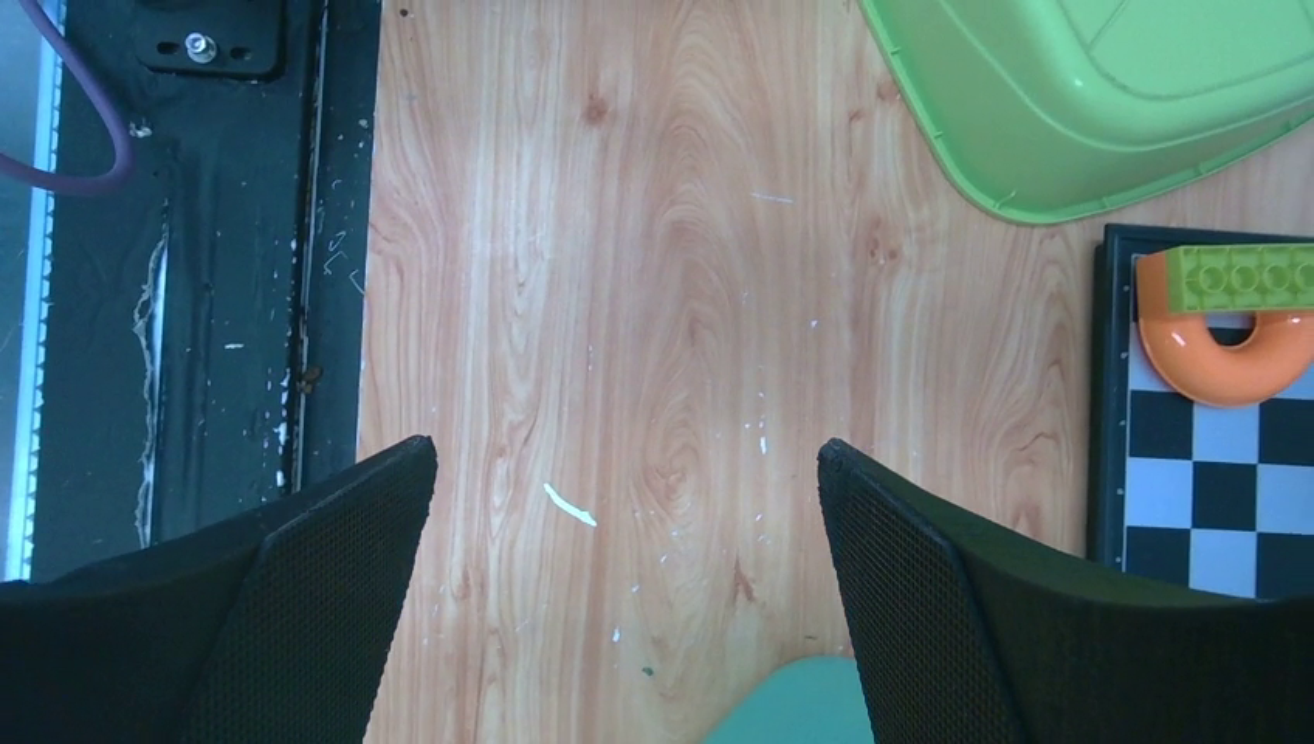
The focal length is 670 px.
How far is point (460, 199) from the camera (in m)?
0.348
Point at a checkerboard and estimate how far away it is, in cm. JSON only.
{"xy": [1201, 512], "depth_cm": 34.6}
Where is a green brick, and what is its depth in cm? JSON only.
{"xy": [1224, 278], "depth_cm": 32.0}
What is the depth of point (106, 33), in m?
0.335
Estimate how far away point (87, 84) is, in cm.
32.8
